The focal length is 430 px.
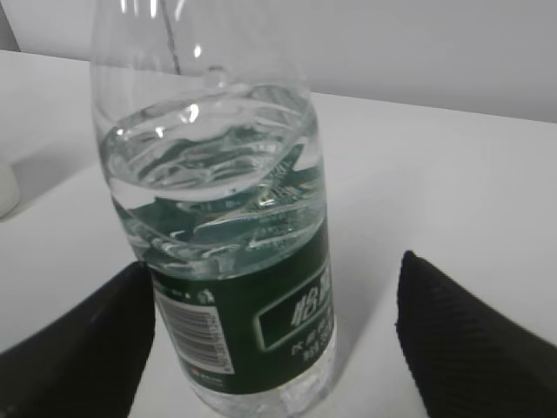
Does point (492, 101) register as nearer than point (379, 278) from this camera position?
No

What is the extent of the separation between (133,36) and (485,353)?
1.829 ft

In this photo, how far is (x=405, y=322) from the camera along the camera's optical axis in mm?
115

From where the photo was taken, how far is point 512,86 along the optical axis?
0.342 metres

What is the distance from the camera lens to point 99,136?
378 millimetres

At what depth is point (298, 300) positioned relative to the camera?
121 mm

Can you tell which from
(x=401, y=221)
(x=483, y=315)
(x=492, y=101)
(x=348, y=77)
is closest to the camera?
(x=483, y=315)

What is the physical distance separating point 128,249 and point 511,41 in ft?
1.018

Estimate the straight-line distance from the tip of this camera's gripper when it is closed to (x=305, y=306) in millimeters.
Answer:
12

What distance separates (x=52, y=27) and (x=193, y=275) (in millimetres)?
644

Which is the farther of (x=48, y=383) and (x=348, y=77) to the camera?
(x=348, y=77)

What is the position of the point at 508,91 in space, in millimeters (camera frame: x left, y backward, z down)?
(-183, -346, -82)

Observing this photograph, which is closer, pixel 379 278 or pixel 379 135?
pixel 379 278

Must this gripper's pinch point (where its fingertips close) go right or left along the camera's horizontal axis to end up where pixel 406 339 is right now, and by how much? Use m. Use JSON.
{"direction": "right", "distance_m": 0.035}

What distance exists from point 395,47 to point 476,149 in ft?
0.416

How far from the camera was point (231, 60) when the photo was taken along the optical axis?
476mm

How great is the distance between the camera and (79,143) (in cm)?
37.4

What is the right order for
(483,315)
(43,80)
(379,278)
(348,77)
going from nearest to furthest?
(483,315) < (379,278) < (348,77) < (43,80)

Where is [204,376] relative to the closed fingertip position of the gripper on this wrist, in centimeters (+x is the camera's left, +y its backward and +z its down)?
(2.3, -1.6, 3.3)

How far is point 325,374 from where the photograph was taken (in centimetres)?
15.4

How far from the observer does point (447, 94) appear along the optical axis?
0.372 metres

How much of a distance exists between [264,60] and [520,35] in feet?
0.782

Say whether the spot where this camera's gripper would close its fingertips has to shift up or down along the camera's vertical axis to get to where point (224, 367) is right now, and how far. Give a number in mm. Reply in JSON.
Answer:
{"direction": "down", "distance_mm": 27}

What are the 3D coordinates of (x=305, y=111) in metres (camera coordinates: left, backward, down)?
(-0.022, -0.376, -0.072)

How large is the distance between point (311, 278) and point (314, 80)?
34.2cm

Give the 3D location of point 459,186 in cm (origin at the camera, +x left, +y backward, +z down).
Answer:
(-11.0, -26.4, -0.4)

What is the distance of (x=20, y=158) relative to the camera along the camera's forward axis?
1.187 feet
